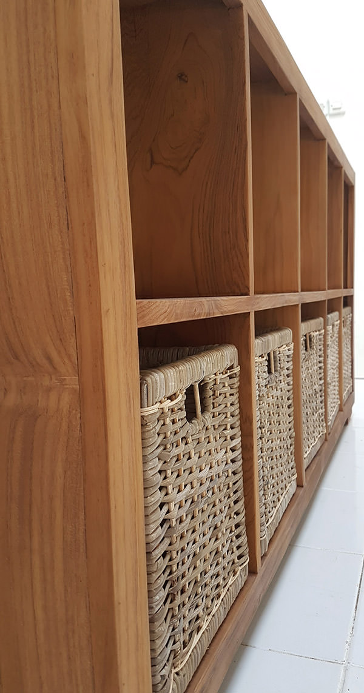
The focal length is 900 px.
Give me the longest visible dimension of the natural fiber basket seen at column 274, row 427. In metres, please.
Roughly 0.335 m

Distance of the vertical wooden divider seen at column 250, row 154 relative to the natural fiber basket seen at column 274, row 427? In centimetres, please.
Roughly 41.1 cm

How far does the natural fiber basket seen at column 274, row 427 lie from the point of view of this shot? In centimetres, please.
Roughly 134.3 cm

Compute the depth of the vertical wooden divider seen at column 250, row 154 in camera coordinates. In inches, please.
Roughly 46.4 in

